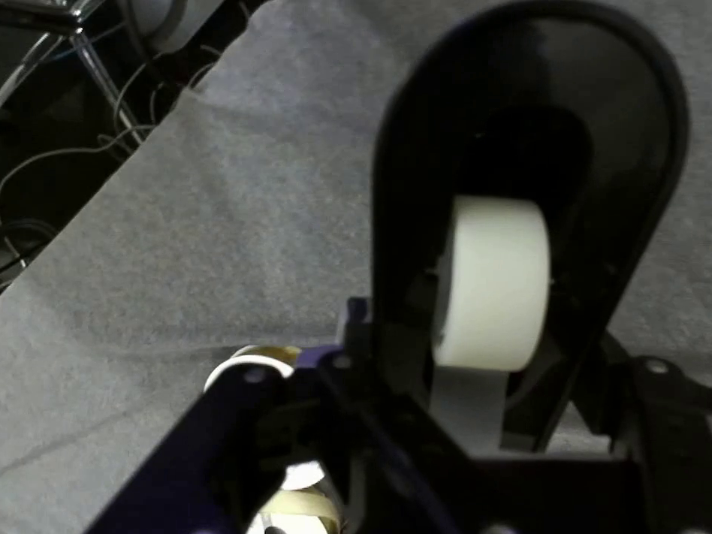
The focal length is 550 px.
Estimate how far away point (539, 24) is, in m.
0.11
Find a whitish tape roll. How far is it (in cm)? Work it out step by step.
Position in the image: (493, 267)
Endpoints: (485, 369), (501, 199)
Apparent span = √((501 - 485)² + (369 - 199)²) = 171 px
Real span ≈ 4.3 cm
Depth = focal length · real span / apparent span = 550 · 4.3 / 171 = 13.8 cm
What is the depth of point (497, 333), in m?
0.13
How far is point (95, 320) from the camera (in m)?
0.42
